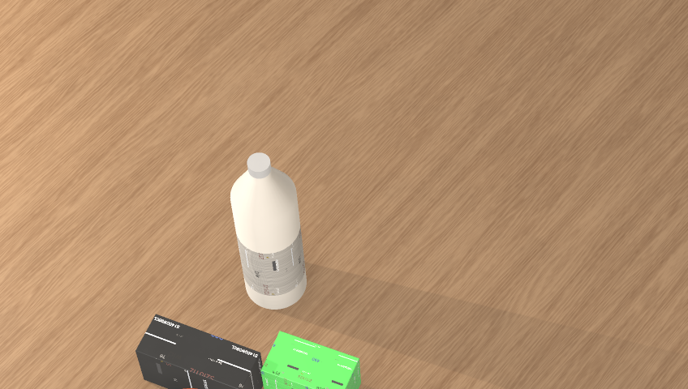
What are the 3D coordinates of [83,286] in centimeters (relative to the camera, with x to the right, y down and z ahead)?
(-37.5, 13.2, 252.9)

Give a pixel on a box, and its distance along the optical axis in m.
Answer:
[195, 359], 2.359 m

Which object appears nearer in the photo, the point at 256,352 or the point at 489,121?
the point at 256,352

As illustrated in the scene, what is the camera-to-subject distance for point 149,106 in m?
2.70

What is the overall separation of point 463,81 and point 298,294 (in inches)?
17.81

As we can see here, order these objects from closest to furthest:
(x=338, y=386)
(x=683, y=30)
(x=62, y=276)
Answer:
(x=338, y=386), (x=62, y=276), (x=683, y=30)

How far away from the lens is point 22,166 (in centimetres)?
264.6

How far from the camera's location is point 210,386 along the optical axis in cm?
236.4

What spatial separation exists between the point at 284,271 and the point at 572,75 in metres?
0.59

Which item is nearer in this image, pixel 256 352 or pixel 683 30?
pixel 256 352

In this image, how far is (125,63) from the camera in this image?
2.74 meters

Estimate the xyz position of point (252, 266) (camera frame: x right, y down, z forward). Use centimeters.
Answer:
(-12.5, 9.8, 240.7)

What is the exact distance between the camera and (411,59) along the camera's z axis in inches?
107.31

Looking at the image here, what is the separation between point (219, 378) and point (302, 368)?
112mm

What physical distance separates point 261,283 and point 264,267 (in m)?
0.04

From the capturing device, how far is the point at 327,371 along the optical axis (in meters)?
2.36

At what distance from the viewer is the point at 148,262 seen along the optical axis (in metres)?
2.55

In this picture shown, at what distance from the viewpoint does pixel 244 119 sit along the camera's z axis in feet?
8.78
